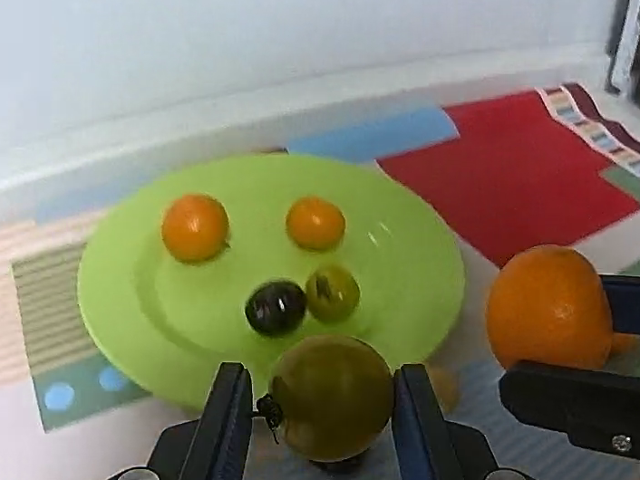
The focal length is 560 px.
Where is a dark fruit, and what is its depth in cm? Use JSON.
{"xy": [279, 303], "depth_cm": 27.1}
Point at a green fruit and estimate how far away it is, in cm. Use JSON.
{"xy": [334, 292], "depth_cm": 28.0}
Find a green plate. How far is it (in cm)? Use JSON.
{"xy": [163, 320], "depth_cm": 28.7}
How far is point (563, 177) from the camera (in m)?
0.43
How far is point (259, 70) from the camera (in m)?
0.40
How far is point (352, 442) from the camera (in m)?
0.11
